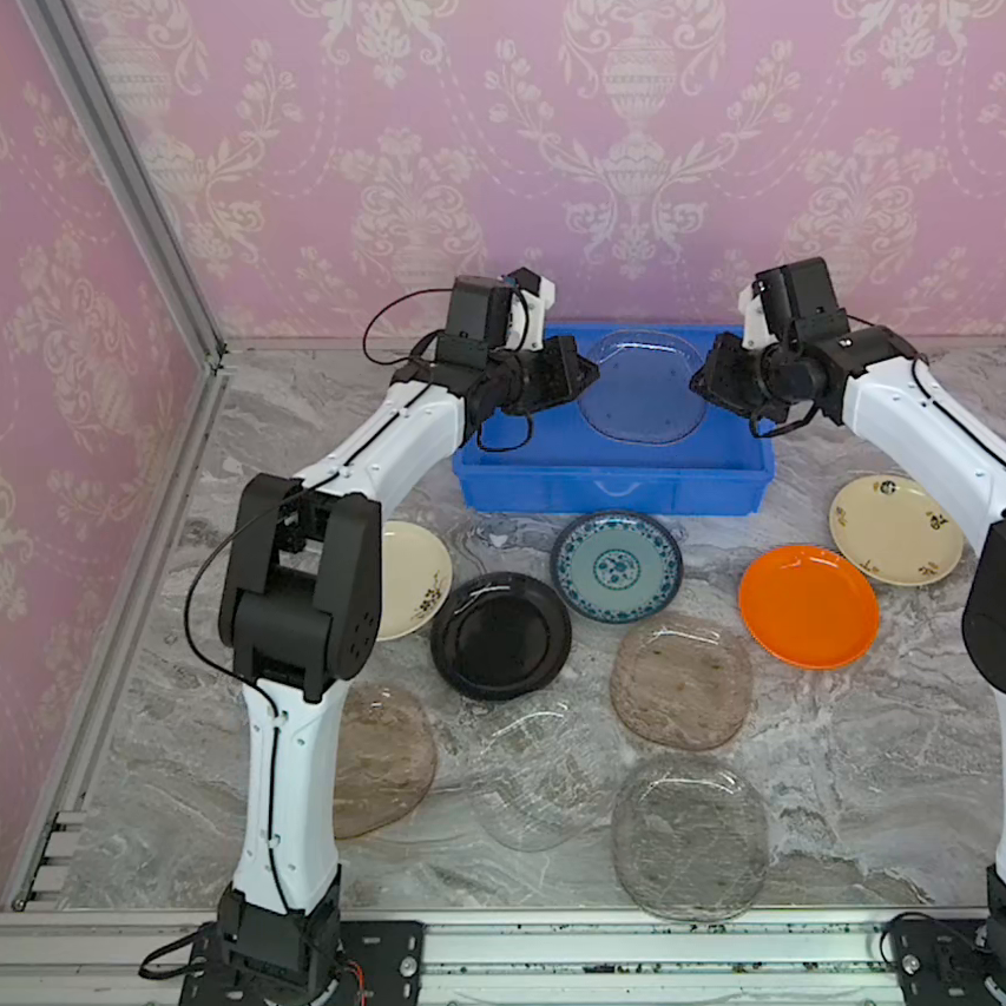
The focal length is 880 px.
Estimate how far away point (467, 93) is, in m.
0.983
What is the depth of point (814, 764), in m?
0.868
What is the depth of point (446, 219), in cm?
112.0
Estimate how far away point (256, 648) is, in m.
0.585
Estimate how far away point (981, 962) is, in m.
0.745
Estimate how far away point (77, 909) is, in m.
0.796
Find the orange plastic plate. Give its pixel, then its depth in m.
(808, 606), 0.961 m
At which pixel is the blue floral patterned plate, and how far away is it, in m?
(622, 567), 1.006 m
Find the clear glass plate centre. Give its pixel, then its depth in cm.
(543, 778), 86.2 cm
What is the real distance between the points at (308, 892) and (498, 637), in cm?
56.8
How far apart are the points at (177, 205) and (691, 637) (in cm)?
82.1
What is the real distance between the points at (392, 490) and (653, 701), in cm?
41.0
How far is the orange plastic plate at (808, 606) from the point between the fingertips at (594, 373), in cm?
34.9
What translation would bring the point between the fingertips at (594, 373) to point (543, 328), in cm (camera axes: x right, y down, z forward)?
-5.5, -4.2, -7.9
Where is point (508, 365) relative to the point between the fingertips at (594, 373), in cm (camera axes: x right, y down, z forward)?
-8.7, 0.0, -12.6
